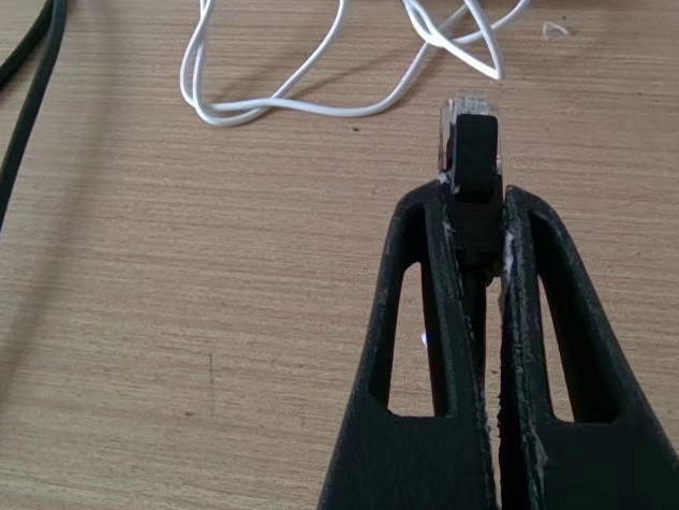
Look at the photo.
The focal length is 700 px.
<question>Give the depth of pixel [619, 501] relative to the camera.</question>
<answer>70 mm</answer>
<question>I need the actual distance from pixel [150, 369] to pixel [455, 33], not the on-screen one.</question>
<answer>173 mm</answer>
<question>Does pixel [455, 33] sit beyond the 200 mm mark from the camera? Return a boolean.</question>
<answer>true</answer>
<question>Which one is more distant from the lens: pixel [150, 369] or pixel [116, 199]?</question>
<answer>pixel [116, 199]</answer>
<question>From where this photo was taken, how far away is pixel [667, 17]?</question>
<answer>260 mm</answer>
